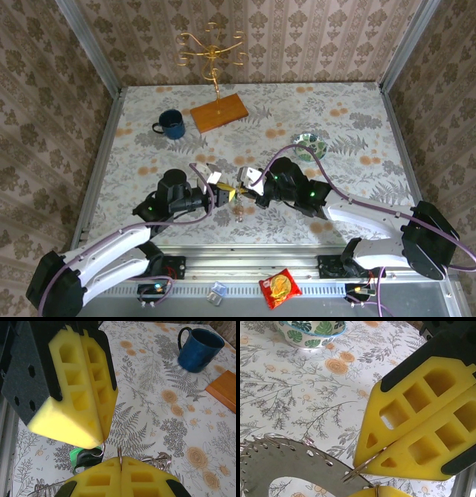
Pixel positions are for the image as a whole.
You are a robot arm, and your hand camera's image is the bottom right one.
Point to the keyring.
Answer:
(364, 465)

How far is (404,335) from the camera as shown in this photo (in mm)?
595

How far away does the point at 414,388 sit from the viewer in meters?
0.100

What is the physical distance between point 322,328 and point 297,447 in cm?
35.1

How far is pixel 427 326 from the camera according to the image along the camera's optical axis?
140mm

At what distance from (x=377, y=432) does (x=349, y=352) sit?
36.9 cm

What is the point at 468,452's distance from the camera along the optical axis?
0.093 m

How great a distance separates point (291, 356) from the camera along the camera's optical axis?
382mm

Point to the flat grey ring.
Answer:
(267, 468)

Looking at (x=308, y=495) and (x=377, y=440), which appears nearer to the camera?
(x=377, y=440)

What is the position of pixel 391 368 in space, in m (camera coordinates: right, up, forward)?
(0.066, 0.079, 0.473)

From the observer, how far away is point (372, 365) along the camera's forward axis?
454mm

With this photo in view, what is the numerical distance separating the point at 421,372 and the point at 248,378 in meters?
0.280

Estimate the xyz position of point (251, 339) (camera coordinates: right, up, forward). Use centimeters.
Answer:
(-15.9, 10.4, 37.2)

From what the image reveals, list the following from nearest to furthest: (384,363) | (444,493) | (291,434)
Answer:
1. (291,434)
2. (444,493)
3. (384,363)

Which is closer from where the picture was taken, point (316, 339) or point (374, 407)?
point (374, 407)

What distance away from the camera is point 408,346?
56.6cm

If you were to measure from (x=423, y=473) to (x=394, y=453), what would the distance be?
1.4 centimetres

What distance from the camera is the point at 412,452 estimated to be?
10.2 cm
